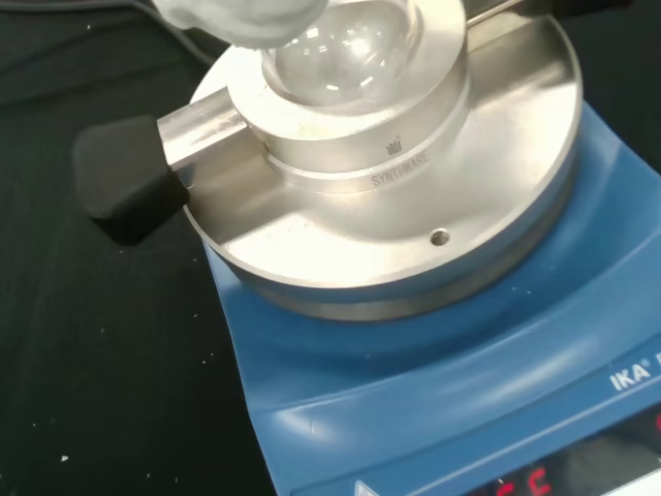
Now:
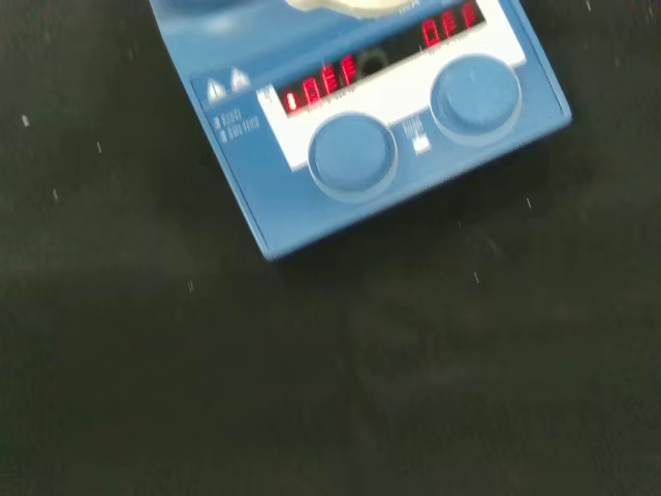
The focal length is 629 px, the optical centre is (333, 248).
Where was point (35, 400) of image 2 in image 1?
out of view
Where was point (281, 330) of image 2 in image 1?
out of view
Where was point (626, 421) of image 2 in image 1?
out of view
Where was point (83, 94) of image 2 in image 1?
[126, 451]
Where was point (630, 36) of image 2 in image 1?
out of view
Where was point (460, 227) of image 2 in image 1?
out of view
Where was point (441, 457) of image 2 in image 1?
out of view
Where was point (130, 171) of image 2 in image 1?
out of view
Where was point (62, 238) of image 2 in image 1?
out of view
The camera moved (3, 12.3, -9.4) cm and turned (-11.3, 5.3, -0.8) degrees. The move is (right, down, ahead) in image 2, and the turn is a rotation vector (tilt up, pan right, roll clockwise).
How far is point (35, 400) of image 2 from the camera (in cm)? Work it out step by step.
Same point in image 1: out of view, so can't triangulate
Estimated depth ≈ 31.3 cm
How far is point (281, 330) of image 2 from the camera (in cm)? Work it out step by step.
Same point in image 1: out of view, so can't triangulate
Estimated depth ≈ 30.7 cm
